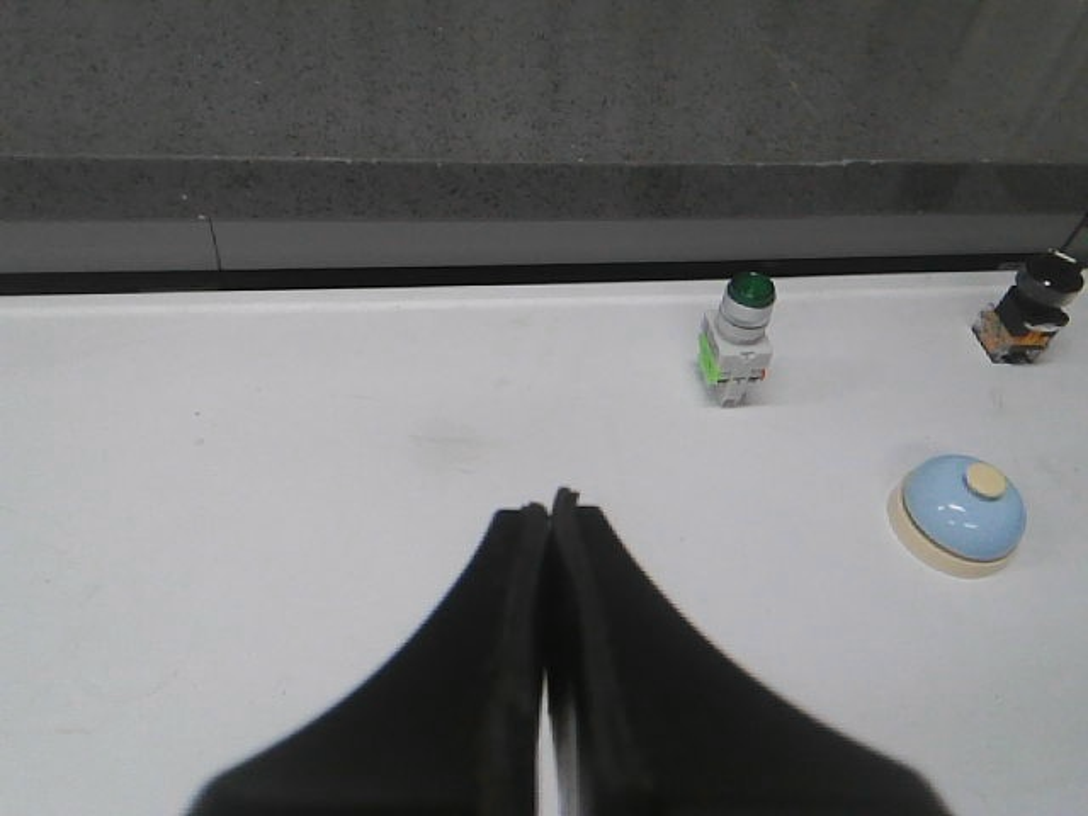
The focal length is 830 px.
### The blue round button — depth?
16 inches, roughly.

